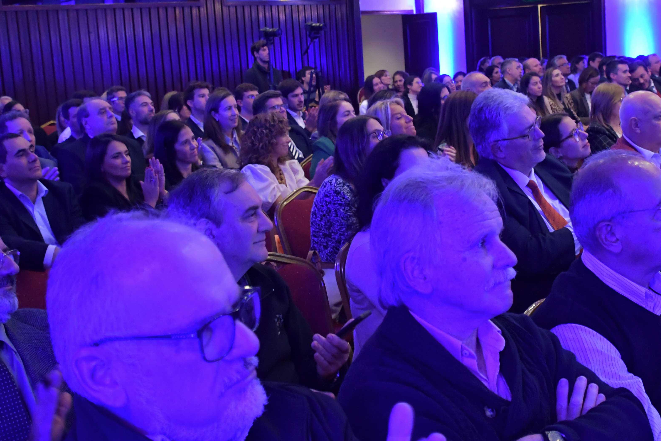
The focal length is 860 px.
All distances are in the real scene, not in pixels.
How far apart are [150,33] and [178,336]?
36.1 ft

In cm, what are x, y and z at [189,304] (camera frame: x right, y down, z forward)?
(-19, 11, 118)

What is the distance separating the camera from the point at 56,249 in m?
3.77

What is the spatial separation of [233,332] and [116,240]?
202 millimetres

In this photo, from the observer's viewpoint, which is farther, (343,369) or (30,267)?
(30,267)

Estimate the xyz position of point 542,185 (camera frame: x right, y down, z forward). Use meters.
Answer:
(0.97, -0.16, 3.84)

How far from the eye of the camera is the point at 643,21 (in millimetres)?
13034

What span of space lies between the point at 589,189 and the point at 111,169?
307 centimetres

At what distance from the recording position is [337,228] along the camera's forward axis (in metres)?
3.43

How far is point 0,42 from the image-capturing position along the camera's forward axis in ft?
34.8

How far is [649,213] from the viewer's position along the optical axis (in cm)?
192

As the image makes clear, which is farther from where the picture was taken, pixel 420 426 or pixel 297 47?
pixel 297 47

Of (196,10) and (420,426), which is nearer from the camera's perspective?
(420,426)

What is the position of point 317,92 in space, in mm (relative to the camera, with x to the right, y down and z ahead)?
(-167, -1776, 11943)

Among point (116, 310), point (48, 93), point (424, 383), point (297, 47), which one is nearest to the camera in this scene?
point (116, 310)

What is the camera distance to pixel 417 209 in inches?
61.4

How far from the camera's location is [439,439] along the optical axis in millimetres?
1053

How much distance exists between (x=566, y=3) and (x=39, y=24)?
8.02 meters

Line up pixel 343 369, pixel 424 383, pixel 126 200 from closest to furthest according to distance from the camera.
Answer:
pixel 424 383 < pixel 343 369 < pixel 126 200

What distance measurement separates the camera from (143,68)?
38.2 feet

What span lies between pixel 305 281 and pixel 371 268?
0.72ft

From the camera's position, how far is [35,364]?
6.52ft

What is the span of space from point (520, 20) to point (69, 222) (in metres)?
11.5
